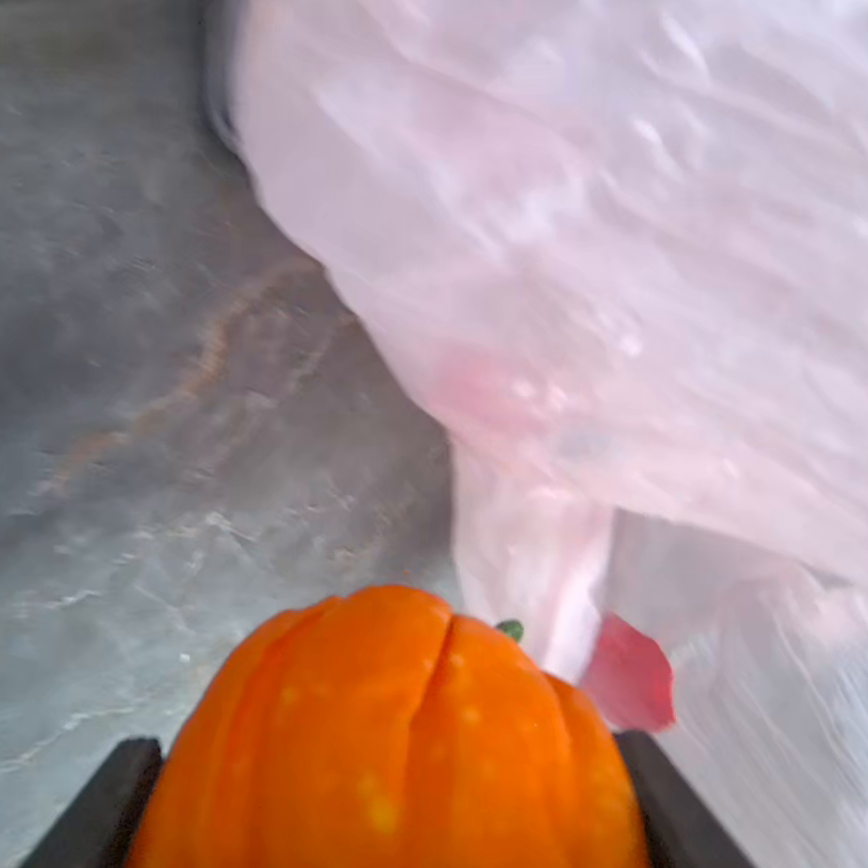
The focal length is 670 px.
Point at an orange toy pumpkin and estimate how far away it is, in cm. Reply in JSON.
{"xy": [392, 843], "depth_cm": 6.4}
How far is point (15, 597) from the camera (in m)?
0.230
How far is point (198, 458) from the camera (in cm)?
26.5
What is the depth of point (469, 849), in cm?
6.4
